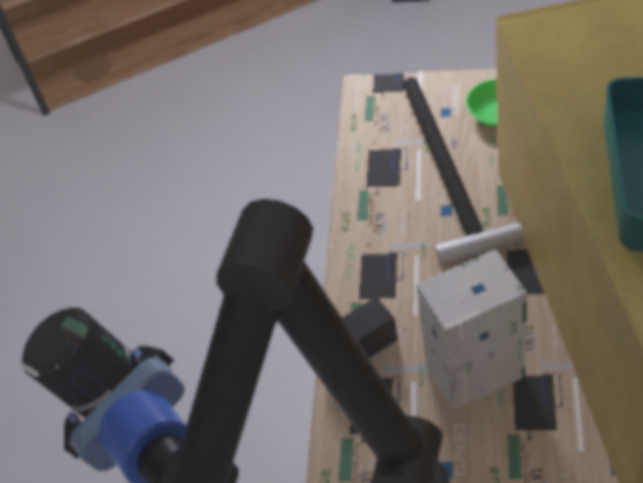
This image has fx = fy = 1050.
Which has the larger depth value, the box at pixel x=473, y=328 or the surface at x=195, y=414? the box at pixel x=473, y=328
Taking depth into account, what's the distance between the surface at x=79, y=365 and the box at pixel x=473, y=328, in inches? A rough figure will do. roughly 15 inches
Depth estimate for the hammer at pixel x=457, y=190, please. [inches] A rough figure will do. roughly 54 inches
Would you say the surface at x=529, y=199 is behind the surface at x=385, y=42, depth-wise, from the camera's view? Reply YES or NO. NO
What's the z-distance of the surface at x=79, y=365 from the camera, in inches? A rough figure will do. roughly 41 inches
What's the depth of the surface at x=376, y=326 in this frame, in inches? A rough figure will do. roughly 48 inches
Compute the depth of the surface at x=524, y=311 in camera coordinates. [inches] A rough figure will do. roughly 43 inches
